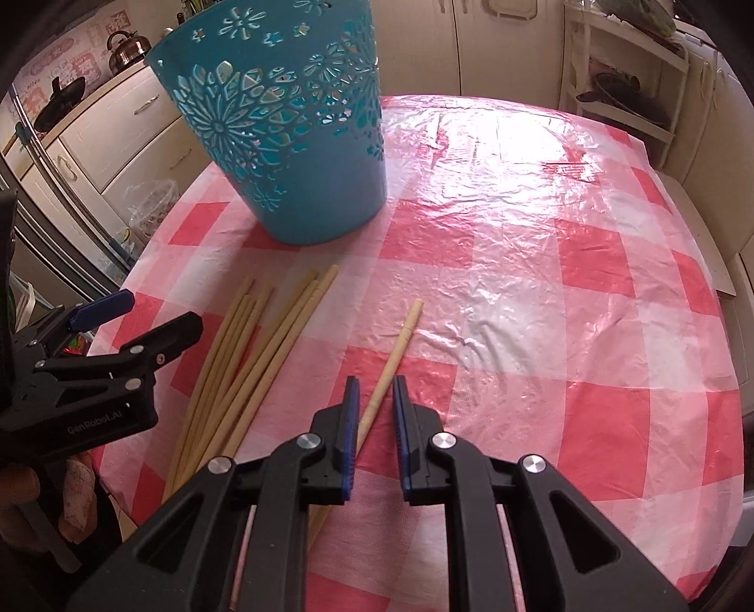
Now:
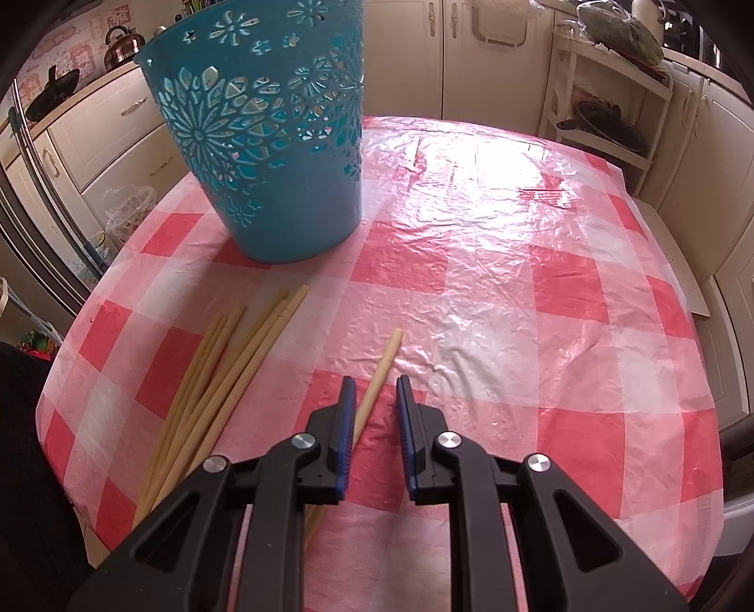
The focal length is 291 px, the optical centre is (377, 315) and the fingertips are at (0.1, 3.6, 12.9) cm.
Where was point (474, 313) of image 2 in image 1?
[502, 287]
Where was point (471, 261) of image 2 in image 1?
[497, 235]
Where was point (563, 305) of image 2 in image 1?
[590, 278]
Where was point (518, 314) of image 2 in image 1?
[545, 287]
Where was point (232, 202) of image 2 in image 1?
[258, 188]
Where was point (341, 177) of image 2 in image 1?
[365, 158]
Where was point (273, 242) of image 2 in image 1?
[300, 225]
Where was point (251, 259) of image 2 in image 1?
[280, 242]
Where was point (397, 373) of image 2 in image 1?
[427, 347]
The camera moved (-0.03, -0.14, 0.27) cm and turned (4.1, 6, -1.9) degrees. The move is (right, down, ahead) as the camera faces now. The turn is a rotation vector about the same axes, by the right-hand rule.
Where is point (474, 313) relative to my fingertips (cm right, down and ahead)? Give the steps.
Same point in image 1: (502, 287)
Lens distortion: small
Corrected for the turn = (502, 287) rotated by (-4.1, -6, 1.9) degrees = (467, 312)
Disparity in x = 467 − 474 = -7 px, too small to triangulate
Depth by eye ≈ 15.1 cm
Right of the camera ≈ 5.3 cm
Down from the camera ≈ -0.1 cm
From the fingertips = (right, down, depth) − fingertips = (5.3, -0.1, 15.1) − (0.1, 3.6, 12.9) = (5.2, -3.7, 2.2) cm
Between the fingers? no
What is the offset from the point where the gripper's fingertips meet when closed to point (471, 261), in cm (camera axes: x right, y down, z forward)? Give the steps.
Same point in image 1: (497, 235)
Lens distortion: small
Corrected for the turn = (497, 235) rotated by (-4.1, -6, 1.9) degrees = (463, 263)
Disparity in x = 463 − 471 = -8 px, too small to triangulate
Depth by eye ≈ 17.1 cm
Right of the camera ≈ 5.8 cm
Down from the camera ≈ -3.3 cm
From the fingertips = (right, down, depth) − fingertips = (5.8, -3.3, 17.1) − (0.1, 3.6, 12.9) = (5.7, -6.9, 4.2) cm
Between the fingers? no
